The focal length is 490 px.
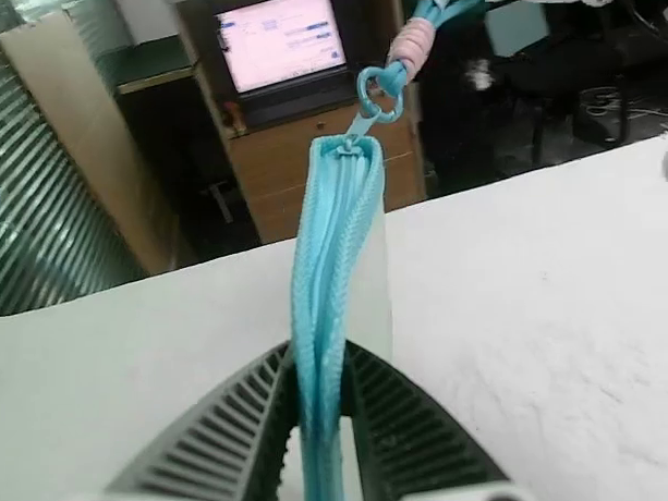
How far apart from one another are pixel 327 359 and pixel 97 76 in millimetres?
1489

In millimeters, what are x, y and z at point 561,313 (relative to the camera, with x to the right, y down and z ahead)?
(199, 55, 430)

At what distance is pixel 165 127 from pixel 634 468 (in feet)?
6.05

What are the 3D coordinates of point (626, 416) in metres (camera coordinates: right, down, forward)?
(0.206, 0.117, 0.346)

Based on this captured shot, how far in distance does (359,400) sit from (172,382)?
39.3 centimetres

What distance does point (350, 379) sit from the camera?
4.75 inches

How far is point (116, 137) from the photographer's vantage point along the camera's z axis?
4.543ft

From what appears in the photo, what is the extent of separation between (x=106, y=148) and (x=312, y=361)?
135.5cm

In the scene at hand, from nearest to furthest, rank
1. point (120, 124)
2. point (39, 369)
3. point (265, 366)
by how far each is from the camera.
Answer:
point (265, 366) → point (39, 369) → point (120, 124)

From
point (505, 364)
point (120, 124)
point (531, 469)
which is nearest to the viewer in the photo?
point (531, 469)

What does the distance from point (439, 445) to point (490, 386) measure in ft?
1.05

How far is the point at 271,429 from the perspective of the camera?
10.4 cm

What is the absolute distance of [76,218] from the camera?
3.535ft

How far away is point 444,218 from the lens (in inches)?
22.64

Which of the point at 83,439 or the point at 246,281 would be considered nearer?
the point at 83,439

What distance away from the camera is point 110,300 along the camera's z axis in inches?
23.42

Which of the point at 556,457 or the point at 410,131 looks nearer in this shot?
the point at 556,457

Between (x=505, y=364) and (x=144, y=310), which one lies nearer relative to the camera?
(x=505, y=364)

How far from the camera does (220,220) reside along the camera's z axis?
83.74 inches

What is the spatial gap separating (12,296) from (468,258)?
748 mm

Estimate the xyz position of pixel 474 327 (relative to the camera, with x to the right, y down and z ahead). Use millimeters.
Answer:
(125, 68, 438)

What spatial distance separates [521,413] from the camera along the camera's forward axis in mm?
365

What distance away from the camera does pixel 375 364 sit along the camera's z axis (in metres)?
0.12
